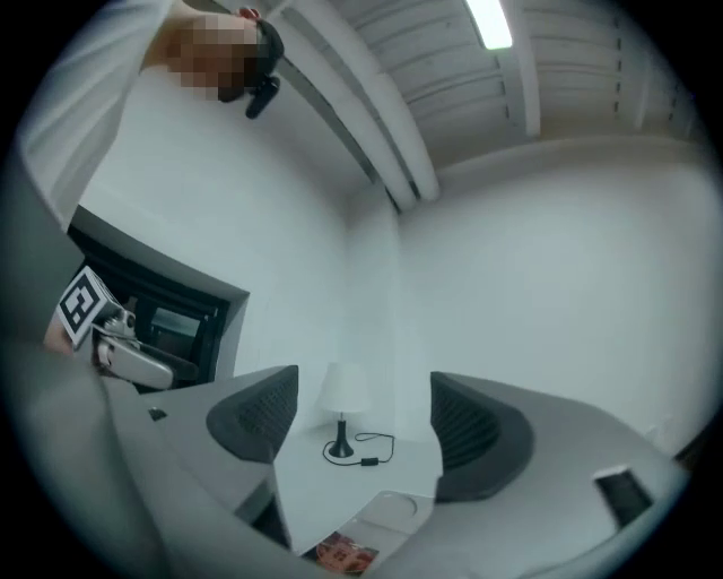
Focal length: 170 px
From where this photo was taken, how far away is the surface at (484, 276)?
approximately 0.91 m
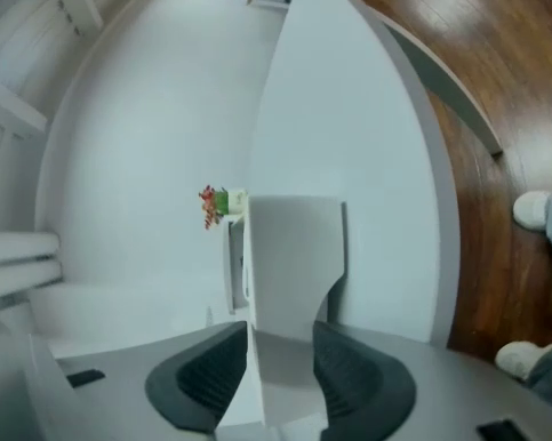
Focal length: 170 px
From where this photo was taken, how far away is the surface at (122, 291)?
approximately 0.81 m
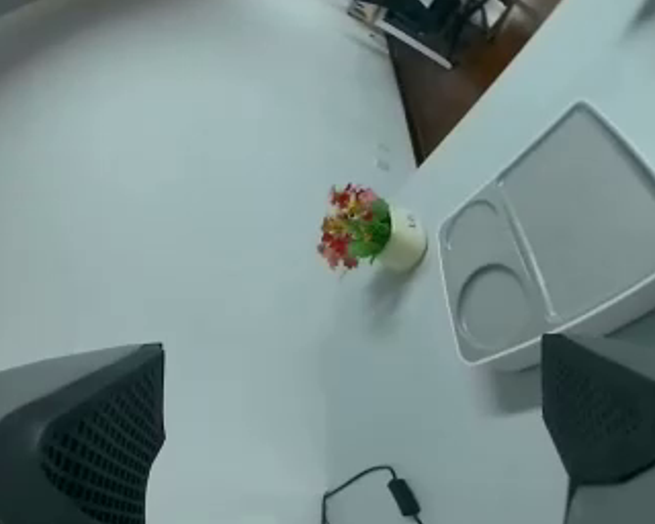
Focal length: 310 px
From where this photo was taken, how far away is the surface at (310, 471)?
approximately 0.80 m
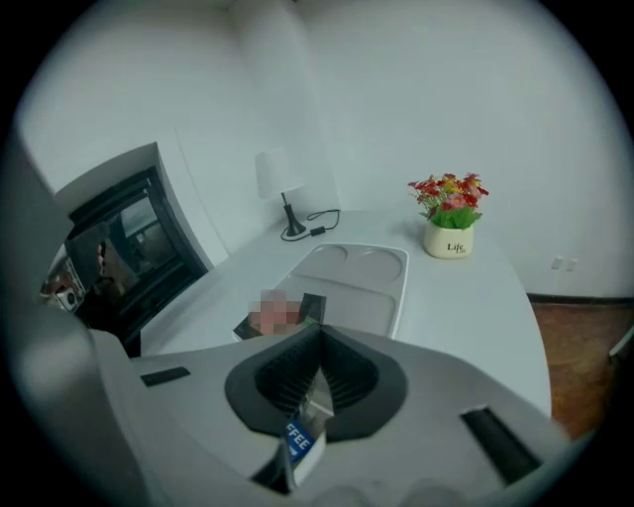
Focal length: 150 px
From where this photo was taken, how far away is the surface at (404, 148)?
approximately 0.63 m
